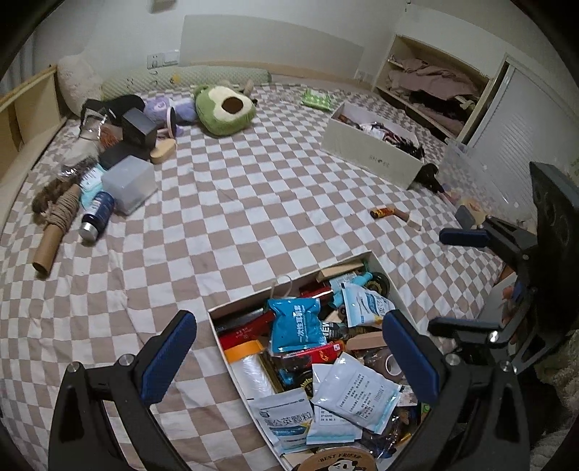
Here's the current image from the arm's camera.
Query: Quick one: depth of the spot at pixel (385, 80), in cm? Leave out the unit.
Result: 125.5
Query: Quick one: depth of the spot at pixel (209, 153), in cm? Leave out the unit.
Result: 51.3
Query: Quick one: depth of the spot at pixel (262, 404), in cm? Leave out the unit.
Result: 20.0
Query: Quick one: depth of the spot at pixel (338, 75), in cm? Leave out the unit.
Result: 117.6
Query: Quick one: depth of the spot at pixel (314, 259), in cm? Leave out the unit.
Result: 38.4
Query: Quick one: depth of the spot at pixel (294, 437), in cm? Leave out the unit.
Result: 18.7
